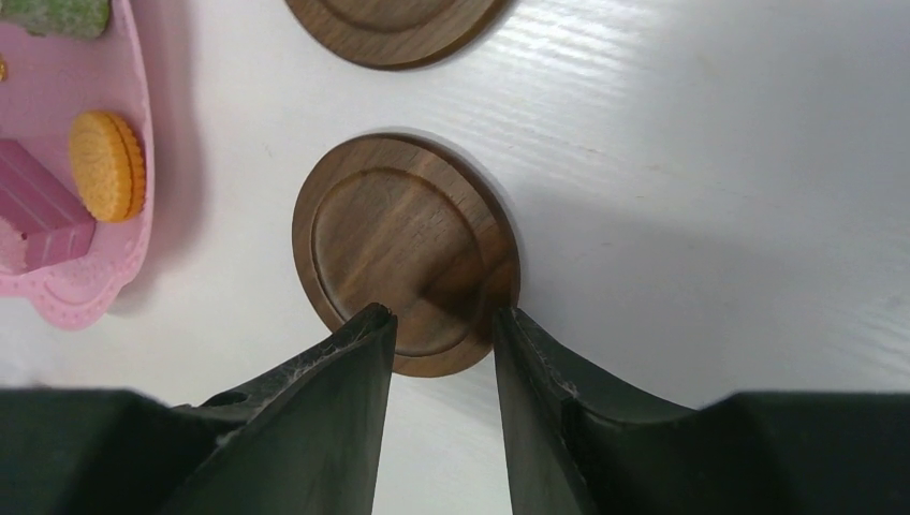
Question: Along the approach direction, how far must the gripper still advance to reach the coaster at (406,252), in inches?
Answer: 0.8 inches

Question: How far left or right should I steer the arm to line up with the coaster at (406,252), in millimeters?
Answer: left: 13 millimeters

